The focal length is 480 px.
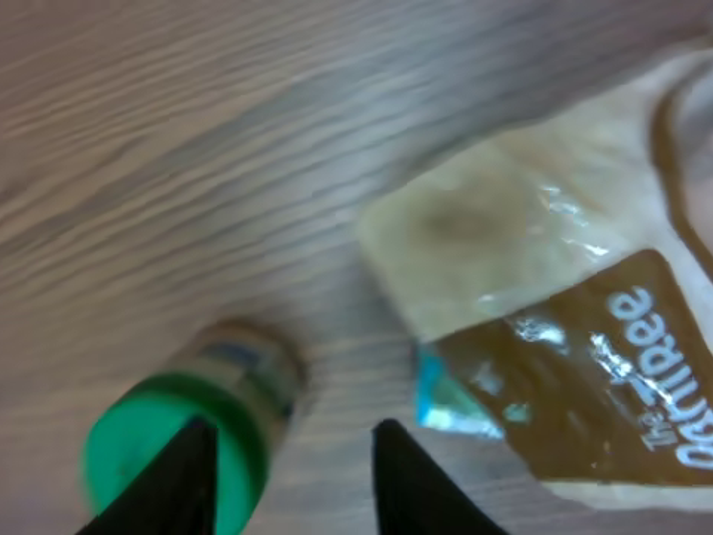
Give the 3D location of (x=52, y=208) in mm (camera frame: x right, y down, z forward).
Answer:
(-159, -31, 236)

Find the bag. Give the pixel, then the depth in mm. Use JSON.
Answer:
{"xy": [580, 342], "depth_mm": 138}

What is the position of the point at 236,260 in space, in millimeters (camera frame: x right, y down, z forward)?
(-58, -3, 230)

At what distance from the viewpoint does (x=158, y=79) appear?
0.216 meters

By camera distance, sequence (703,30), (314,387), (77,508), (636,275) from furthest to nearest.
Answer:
1. (77,508)
2. (314,387)
3. (703,30)
4. (636,275)

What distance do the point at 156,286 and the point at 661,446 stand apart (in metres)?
0.214

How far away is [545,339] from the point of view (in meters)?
0.140

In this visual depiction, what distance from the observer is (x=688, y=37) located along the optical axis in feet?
0.622

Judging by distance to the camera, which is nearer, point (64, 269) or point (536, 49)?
point (536, 49)

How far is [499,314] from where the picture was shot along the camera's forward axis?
0.141 m

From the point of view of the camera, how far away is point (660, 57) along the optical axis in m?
0.193

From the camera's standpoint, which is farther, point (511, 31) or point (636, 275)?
point (511, 31)

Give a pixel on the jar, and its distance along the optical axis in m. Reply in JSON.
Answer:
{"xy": [134, 437], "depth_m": 0.162}

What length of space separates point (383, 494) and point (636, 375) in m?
0.088

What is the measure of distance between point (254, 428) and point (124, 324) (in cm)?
11.7

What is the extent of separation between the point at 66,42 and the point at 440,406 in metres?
0.241

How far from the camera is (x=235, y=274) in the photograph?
23.1 centimetres

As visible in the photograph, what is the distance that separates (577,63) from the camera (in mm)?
196

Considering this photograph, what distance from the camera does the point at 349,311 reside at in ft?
0.748
